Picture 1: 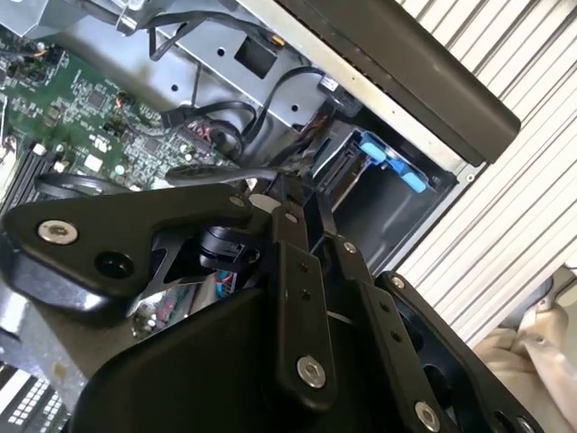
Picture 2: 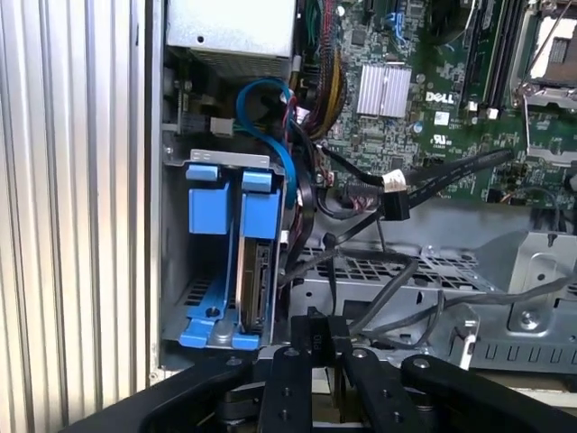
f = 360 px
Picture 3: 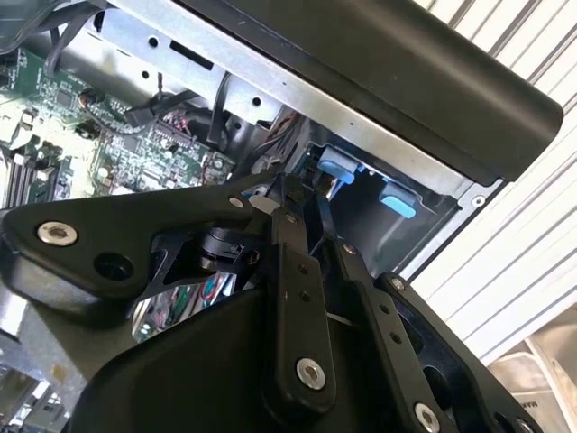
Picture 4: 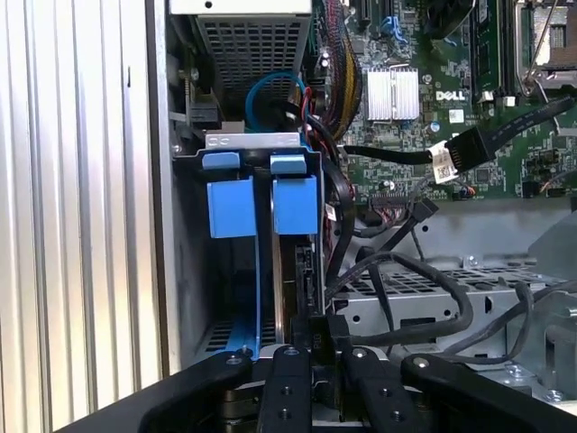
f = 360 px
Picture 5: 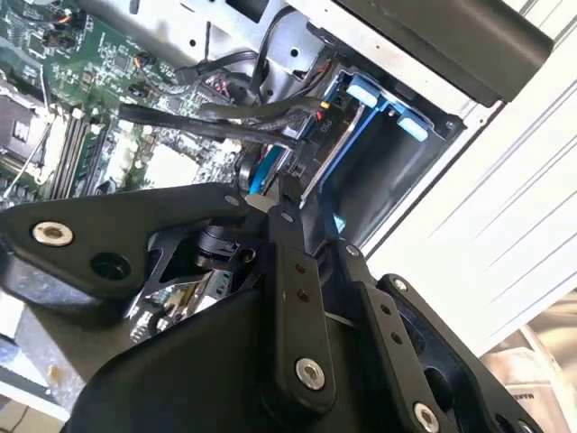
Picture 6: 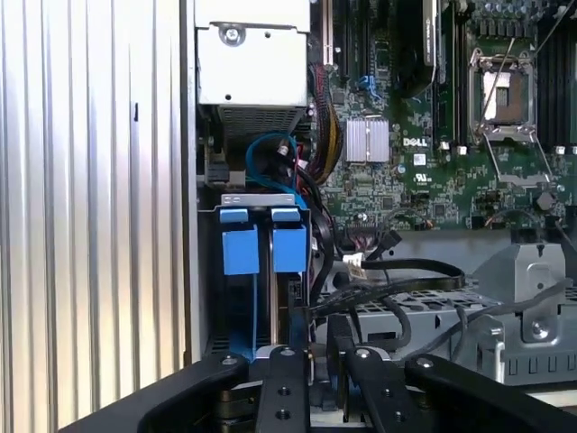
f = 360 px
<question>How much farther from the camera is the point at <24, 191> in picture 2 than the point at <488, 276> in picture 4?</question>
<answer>6.9 centimeters.</answer>
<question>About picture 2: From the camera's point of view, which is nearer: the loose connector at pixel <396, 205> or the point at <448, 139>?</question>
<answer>The loose connector at pixel <396, 205>.</answer>
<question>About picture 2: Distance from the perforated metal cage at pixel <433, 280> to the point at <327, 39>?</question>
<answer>About 20.6 centimeters.</answer>
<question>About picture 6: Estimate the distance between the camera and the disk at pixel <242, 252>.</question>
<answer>About 21.2 centimeters.</answer>
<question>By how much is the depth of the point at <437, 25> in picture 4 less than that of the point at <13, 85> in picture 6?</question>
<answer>6.4 centimeters.</answer>
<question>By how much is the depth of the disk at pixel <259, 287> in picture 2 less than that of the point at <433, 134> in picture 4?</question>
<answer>8.6 centimeters.</answer>
